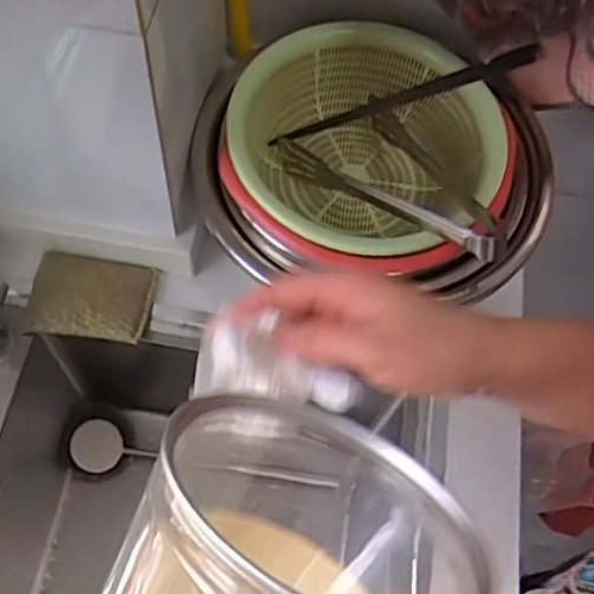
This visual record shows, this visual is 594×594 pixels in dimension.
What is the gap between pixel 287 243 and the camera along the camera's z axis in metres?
0.570

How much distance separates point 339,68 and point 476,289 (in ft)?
0.847

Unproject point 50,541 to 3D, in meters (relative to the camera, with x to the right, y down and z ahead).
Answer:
(-0.275, 0.272, 0.758)

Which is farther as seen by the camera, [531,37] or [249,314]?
[531,37]

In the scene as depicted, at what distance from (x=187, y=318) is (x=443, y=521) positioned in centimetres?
46.2

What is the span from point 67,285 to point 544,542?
121.2 cm

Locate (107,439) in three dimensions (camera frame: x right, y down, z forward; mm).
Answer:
(-215, 162, 774)

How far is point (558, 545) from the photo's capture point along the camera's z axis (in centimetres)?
146.9

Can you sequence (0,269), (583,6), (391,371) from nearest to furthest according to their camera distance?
(391,371) < (583,6) < (0,269)

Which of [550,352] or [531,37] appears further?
[531,37]

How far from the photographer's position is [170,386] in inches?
33.47

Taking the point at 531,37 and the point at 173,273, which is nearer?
the point at 531,37

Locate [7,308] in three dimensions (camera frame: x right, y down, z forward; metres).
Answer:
(-0.278, 0.012, 0.652)

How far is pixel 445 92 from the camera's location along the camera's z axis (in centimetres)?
65.7

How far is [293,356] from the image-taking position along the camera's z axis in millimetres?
368

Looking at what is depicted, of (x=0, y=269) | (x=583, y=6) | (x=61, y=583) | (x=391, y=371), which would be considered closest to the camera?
(x=391, y=371)

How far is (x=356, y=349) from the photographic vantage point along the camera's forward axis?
1.121 ft

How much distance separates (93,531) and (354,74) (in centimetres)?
56.7

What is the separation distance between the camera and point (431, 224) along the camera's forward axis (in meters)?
0.565

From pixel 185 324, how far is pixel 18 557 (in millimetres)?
351

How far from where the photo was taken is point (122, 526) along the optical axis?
30.78 inches

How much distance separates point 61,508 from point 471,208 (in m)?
0.553

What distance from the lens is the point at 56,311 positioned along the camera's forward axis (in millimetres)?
638
